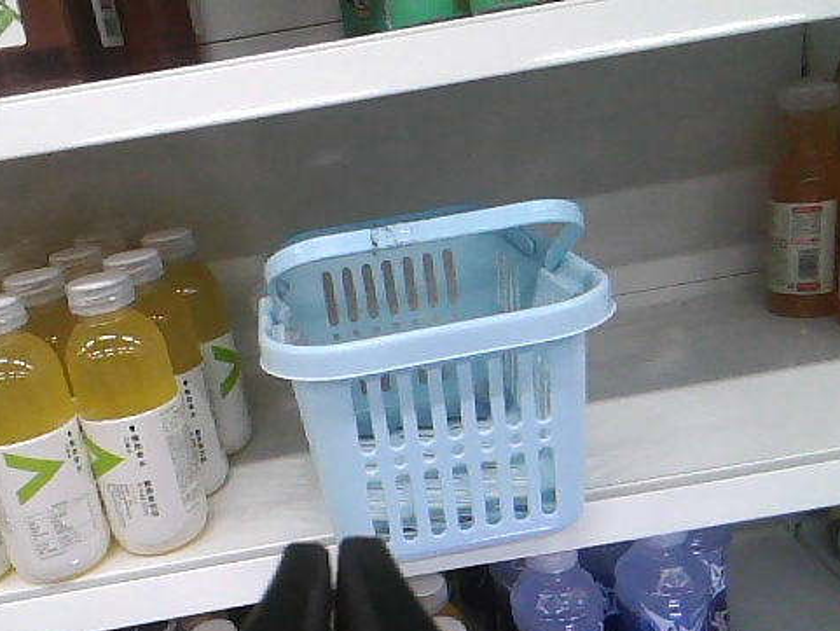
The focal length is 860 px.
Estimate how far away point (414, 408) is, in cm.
47.3
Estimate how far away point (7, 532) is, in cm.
54.9
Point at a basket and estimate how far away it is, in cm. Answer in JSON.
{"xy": [449, 439], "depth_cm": 47.9}
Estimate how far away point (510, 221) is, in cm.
44.5
